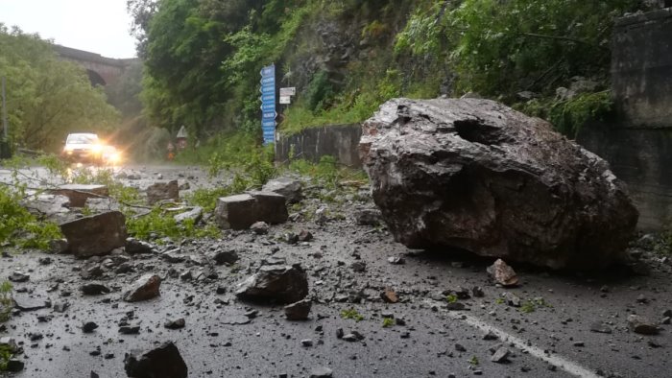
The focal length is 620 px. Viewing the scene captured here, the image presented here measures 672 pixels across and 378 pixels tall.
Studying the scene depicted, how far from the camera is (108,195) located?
389 inches

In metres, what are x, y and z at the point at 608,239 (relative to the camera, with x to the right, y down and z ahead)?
(2.35, 0.44, 5.35)

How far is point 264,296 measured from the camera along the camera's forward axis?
4805mm

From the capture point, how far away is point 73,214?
8383mm

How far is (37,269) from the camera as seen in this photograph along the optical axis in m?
6.09

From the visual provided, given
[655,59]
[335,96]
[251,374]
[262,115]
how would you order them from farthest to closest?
[262,115], [335,96], [655,59], [251,374]

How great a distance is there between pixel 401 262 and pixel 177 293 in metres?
2.16

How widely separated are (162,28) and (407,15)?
16150mm

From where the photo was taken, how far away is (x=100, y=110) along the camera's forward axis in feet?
145

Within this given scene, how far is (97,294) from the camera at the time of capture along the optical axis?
5.14 metres

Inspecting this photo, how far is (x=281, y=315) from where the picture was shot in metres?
4.53

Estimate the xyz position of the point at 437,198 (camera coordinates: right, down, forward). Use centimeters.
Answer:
(95, 9, 579)

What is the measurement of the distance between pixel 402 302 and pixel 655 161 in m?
3.31

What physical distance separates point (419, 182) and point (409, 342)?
6.97ft

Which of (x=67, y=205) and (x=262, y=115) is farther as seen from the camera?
(x=262, y=115)

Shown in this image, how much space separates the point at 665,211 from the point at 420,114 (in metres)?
2.63

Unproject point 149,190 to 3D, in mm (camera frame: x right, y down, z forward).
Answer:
(-3224, 25, 10680)

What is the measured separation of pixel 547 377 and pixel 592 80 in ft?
17.1

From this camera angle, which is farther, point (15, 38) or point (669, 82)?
point (15, 38)

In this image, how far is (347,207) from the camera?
29.9 feet

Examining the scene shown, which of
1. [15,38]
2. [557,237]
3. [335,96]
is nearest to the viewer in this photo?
[557,237]

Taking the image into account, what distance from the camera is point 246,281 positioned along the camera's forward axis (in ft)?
16.4

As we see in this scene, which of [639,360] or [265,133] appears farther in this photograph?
[265,133]
